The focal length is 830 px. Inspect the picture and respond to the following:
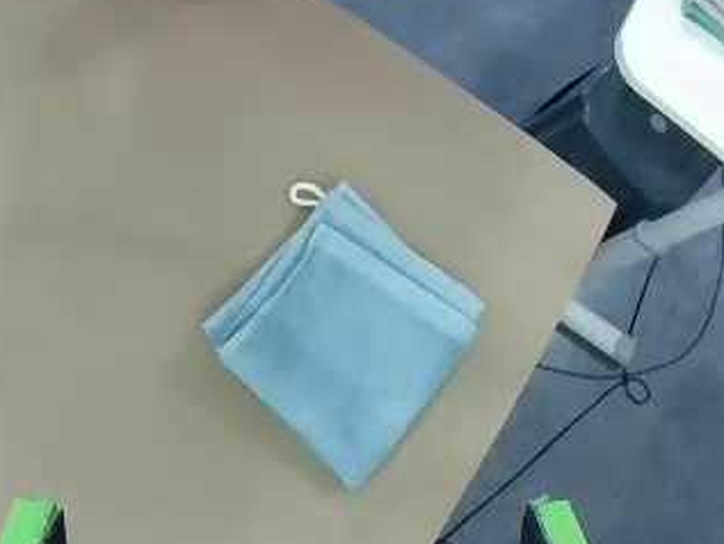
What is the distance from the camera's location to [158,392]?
639 mm

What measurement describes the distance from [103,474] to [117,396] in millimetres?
63

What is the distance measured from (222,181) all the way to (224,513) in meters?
0.273

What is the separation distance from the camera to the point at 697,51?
848 mm

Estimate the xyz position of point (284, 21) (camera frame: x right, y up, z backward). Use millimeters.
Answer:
(-69, 228, -730)

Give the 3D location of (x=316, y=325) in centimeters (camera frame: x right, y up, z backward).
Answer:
(-3.6, -4.3, -65.8)

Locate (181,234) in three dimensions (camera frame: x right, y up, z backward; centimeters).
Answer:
(-14.8, 3.1, -66.8)

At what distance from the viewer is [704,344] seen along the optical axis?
1.785 m

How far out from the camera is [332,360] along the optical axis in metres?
0.649

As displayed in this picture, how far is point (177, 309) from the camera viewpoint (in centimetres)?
65.5

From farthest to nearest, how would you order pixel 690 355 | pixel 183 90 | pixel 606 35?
pixel 606 35
pixel 690 355
pixel 183 90

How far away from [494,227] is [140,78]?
13.35 inches

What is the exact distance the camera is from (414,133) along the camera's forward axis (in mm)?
737

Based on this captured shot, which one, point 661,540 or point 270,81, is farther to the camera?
point 661,540

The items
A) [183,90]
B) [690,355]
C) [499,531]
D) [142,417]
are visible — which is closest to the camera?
[142,417]

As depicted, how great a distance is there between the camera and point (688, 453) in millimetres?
1722

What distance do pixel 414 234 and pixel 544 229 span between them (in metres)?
0.127

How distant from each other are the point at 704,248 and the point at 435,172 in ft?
4.361

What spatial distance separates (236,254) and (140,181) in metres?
0.101

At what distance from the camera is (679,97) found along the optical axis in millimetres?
829

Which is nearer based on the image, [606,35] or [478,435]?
[478,435]

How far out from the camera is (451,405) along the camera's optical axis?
2.276ft

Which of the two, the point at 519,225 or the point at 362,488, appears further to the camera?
the point at 519,225
